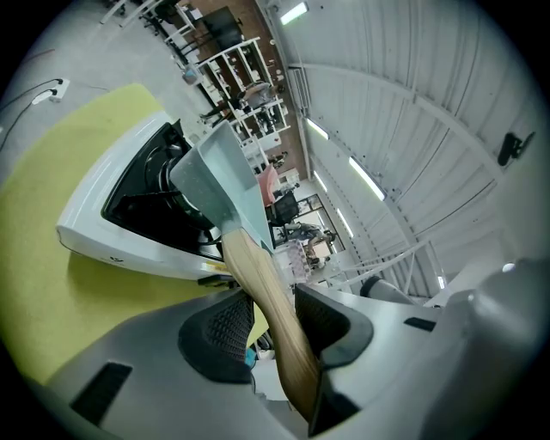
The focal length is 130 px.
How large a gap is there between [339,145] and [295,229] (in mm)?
2506

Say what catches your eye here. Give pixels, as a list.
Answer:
- wooden handle (254, 266)

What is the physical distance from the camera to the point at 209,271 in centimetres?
18.4

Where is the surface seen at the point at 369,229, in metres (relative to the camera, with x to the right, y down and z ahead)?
(2.789, 0.173, 3.349)

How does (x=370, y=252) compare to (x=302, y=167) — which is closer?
(x=370, y=252)

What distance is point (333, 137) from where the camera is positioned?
3.01 meters

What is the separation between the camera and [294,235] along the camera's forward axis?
8.335 feet

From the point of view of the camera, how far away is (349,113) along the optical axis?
2.01 m

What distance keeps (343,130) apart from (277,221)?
284.0cm

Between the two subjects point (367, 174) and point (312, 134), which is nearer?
point (367, 174)

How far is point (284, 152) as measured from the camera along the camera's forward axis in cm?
475.5

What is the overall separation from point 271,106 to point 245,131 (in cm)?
112.4

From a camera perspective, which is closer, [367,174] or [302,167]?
[367,174]

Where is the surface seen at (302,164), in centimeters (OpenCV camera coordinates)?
(123.9, -263.9, 549.0)

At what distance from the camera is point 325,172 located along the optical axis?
464.8cm

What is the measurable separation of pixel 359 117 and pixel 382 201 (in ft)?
5.62

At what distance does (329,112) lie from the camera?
2.63 metres

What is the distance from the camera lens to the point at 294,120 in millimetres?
3948
